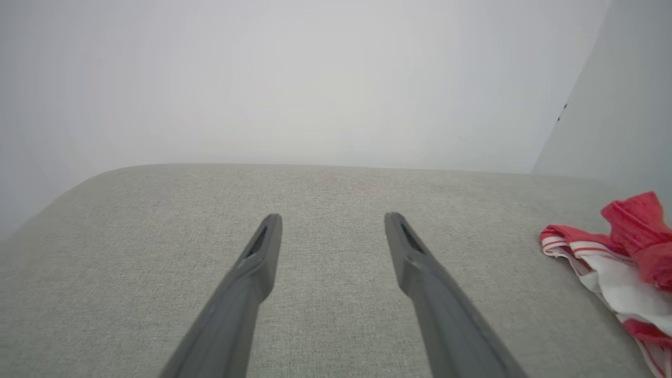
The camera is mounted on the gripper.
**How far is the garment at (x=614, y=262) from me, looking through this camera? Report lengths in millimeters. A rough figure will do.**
Roughly 241 millimetres from the viewpoint.

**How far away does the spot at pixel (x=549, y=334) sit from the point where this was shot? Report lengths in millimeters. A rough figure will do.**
That's 210 millimetres.

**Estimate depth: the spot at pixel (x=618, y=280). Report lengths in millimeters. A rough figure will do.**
Looks like 233 millimetres.

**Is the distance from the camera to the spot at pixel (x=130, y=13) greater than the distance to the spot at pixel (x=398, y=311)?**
Yes.

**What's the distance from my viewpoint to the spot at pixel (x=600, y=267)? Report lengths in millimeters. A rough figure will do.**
241 millimetres from the camera.

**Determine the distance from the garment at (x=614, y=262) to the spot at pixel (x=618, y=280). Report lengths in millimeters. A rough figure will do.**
That's roughly 17 millimetres.

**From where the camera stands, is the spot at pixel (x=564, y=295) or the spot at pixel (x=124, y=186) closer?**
The spot at pixel (x=564, y=295), by the look of it.

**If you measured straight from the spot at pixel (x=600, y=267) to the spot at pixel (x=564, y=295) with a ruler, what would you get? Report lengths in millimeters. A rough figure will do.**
46 millimetres

